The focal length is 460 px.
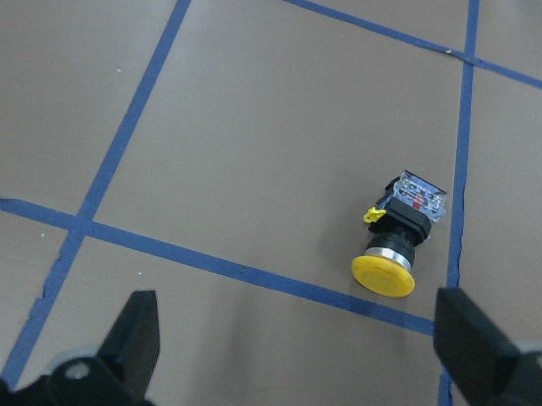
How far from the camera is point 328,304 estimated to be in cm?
28.9

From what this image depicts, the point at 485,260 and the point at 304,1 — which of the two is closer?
the point at 485,260

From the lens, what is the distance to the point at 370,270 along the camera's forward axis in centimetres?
27.8

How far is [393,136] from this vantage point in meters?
0.350

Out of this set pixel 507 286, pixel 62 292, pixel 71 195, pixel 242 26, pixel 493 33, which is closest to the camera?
pixel 62 292

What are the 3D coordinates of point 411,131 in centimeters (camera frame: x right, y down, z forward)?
(10.8, -5.5, 35.5)

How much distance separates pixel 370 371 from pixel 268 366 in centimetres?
6.2

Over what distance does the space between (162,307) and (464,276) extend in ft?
0.658

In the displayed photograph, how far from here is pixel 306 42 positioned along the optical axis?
0.368m

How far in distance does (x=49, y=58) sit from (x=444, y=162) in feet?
0.968

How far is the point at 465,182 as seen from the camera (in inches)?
13.66

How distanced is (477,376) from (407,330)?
183 millimetres

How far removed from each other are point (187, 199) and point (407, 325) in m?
0.161

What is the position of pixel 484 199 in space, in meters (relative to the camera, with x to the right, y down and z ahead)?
(0.158, -0.003, 0.345)

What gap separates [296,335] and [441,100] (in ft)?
0.742

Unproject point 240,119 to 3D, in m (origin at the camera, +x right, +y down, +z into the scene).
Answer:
(-0.022, -0.059, 0.327)

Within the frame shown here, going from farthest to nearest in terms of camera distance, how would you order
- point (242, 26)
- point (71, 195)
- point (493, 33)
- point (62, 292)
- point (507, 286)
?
point (493, 33), point (242, 26), point (507, 286), point (71, 195), point (62, 292)

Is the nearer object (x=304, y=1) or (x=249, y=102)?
(x=249, y=102)

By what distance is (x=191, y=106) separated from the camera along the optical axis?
0.323m

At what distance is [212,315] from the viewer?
0.270 m

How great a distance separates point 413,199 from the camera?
0.298m

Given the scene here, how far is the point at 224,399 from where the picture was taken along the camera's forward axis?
10.01 inches
